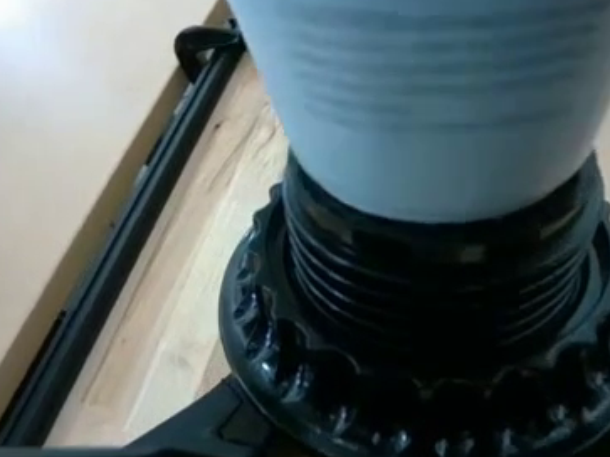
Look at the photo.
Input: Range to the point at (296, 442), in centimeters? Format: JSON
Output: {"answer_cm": 6.6}
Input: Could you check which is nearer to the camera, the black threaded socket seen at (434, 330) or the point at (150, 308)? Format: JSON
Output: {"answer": "black threaded socket seen at (434, 330)"}
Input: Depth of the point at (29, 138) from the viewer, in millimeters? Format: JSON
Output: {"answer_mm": 644}
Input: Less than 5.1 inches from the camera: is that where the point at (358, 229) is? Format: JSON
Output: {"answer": true}
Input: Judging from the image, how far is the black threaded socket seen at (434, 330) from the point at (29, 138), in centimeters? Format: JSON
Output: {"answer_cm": 67.4}
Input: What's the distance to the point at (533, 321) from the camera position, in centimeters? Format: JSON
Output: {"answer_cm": 6.2}
